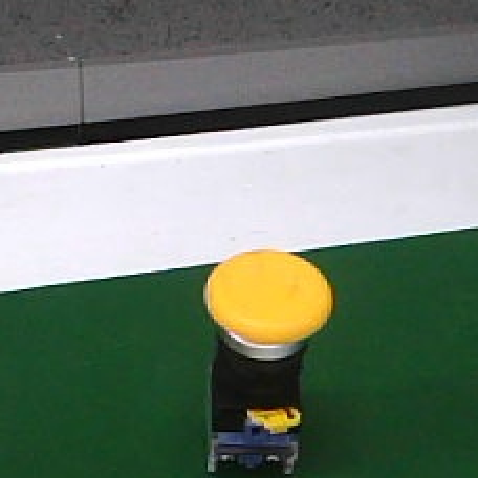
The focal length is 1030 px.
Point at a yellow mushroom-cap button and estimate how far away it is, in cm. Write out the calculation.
Position in the image: (269, 298)
Opposite edges: (206, 297), (332, 297)
Span in the image = 332 - 206 = 126 px
Actual span: about 3.7 cm
Depth = focal length * actual span / span in the image = 1030 * 3.7 / 126 = 30.2 cm
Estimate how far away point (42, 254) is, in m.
0.530
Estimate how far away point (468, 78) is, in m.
0.608
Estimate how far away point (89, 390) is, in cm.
38.0
